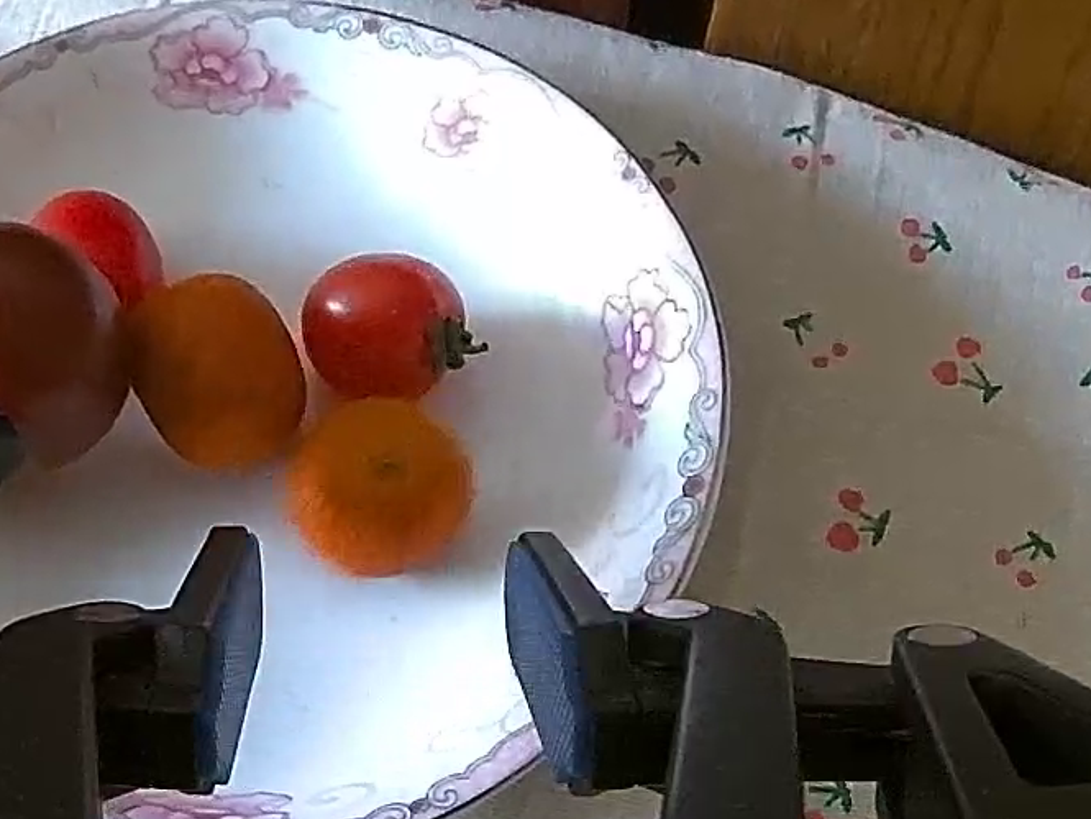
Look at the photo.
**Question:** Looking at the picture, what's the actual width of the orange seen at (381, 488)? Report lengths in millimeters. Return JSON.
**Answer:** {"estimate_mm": 30}

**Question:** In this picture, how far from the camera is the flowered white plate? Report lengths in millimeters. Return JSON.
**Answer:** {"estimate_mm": 265}

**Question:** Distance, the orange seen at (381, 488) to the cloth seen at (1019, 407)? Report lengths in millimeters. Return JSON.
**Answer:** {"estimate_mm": 134}

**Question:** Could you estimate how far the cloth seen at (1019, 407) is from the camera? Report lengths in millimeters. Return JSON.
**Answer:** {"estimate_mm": 225}

